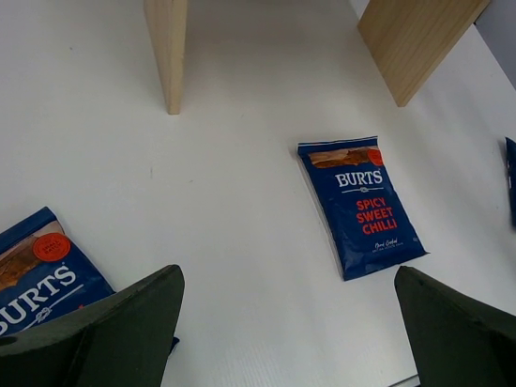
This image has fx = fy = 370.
Along the viewing direction, how far away is the dark blue bag at pixel (46,279)?
A) 6.6 cm
B) 33.1 cm
C) 11.3 cm
D) 19.3 cm
B

how far left-right is the dark blue bag at pixel (46,279) relative to the hand
A) left by 22.8 cm
B) right by 22.8 cm
A

